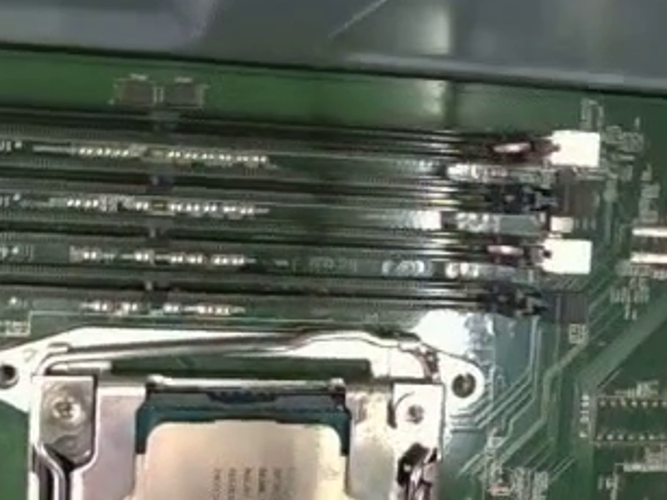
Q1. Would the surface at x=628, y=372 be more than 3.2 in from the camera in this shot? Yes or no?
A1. yes

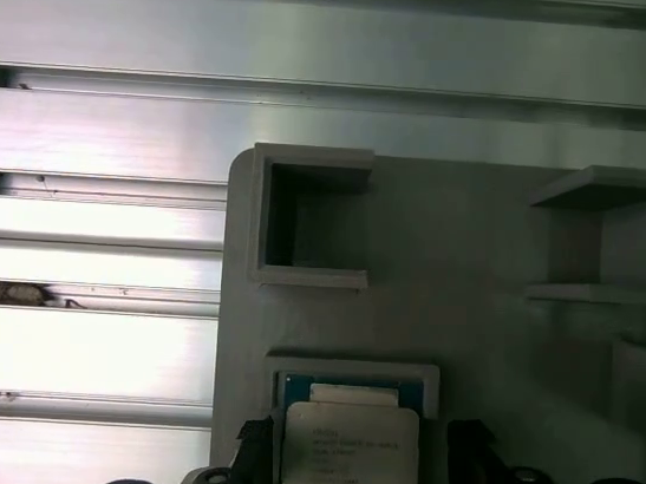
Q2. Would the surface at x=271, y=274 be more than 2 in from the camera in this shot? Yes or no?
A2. yes

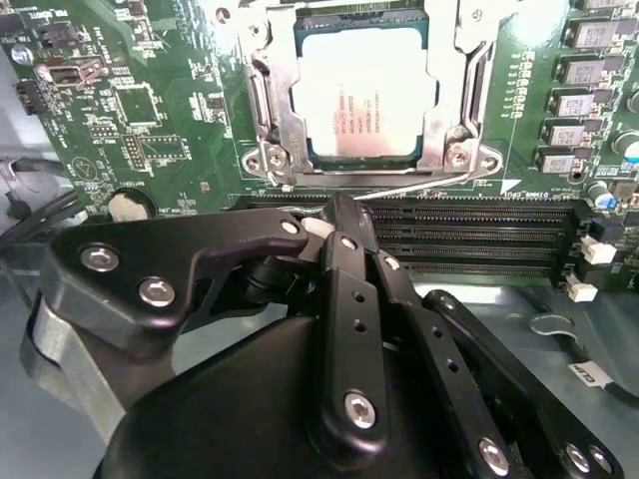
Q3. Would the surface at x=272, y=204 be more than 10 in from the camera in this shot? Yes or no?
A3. no

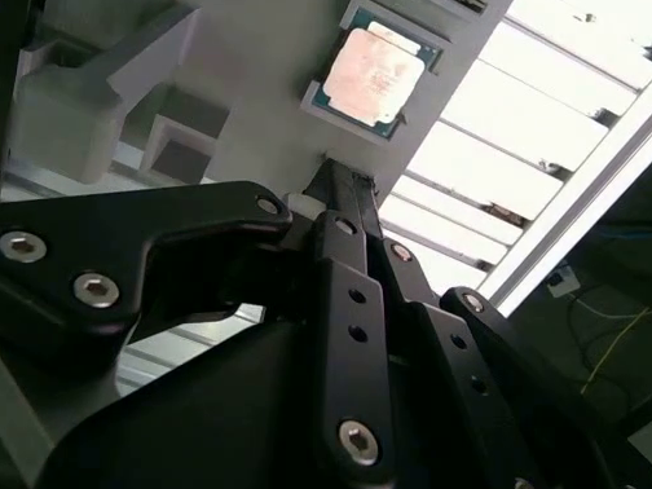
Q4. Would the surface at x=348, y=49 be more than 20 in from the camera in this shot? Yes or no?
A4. no

